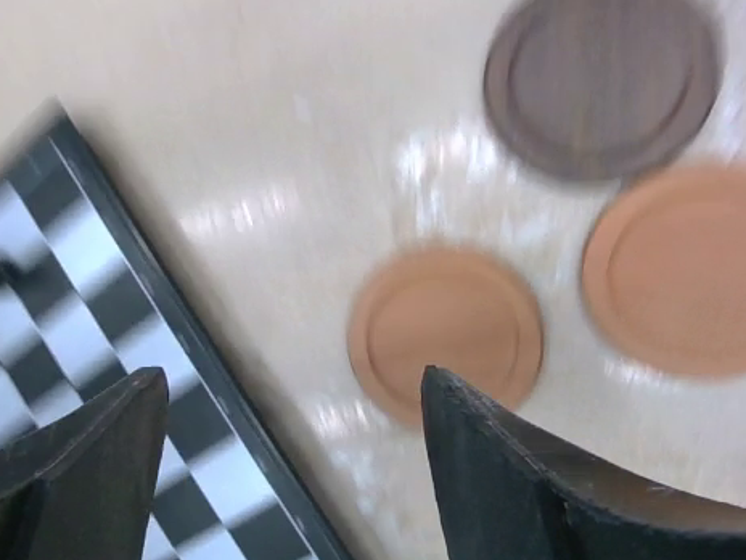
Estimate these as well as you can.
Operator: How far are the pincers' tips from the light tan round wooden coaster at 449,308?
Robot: 16 cm
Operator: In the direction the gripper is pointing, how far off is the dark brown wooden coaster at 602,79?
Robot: 15 cm
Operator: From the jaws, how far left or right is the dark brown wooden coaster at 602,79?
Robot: right by 13 cm
